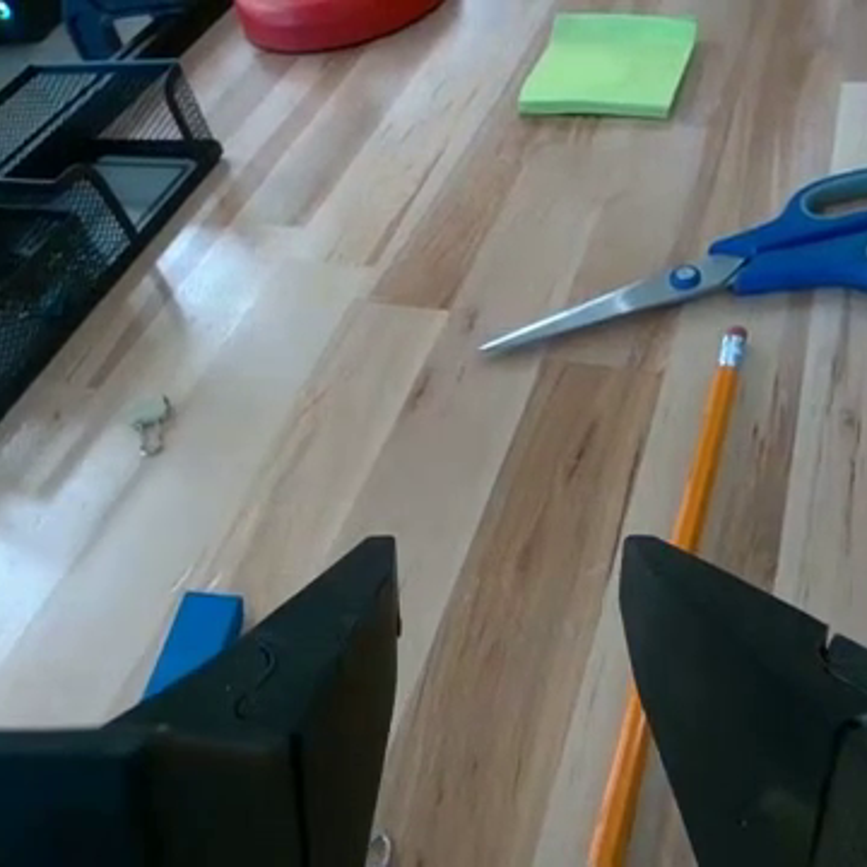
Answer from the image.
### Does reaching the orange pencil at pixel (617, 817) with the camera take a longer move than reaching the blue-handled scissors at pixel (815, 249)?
no

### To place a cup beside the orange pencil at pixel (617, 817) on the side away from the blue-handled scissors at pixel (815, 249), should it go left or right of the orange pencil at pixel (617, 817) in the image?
left

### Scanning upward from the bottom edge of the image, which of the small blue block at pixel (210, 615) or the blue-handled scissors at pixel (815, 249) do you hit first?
the small blue block

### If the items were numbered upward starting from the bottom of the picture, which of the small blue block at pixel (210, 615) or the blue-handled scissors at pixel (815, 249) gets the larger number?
the blue-handled scissors

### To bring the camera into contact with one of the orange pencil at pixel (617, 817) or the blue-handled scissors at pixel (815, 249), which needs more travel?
the blue-handled scissors

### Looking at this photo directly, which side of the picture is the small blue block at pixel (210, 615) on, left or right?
left

